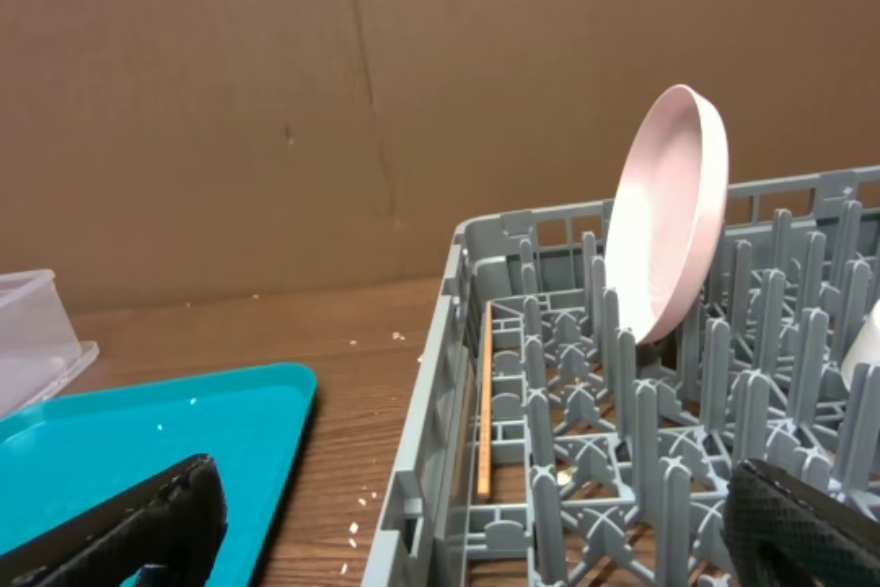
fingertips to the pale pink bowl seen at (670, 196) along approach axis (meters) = 0.333
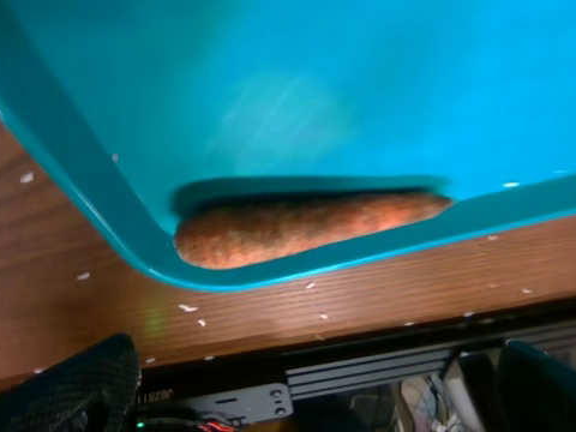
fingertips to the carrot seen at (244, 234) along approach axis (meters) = 0.071
